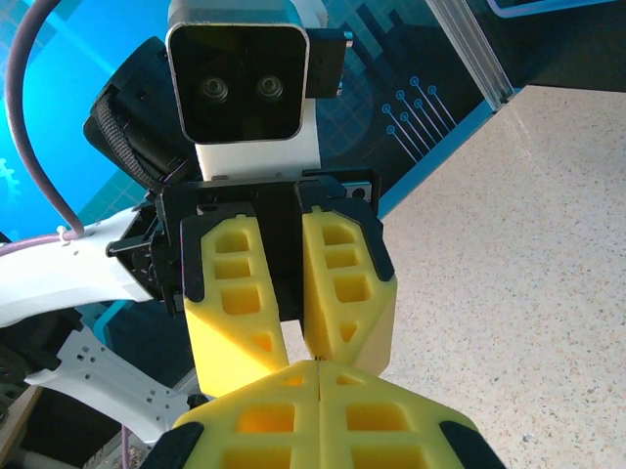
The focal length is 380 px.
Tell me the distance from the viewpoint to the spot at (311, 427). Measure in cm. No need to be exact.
The picture puts the spot at (311, 427) at a depth of 6 centimetres.
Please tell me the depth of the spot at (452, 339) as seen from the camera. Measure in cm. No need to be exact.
The camera is separated from the spot at (452, 339) by 48 centimetres.
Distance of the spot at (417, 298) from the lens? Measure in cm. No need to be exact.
The distance between the lens and the spot at (417, 298) is 56 centimetres.
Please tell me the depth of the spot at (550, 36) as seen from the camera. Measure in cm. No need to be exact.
Seen from the camera, the spot at (550, 36) lies at a depth of 57 centimetres.
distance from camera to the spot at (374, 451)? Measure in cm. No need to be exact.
In camera coordinates, the spot at (374, 451) has a depth of 6 centimetres.
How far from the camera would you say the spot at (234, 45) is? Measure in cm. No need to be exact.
The estimated depth of the spot at (234, 45) from the camera is 12 centimetres.
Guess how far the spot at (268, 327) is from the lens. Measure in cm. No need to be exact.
Measured from the camera, the spot at (268, 327) is 10 centimetres away.
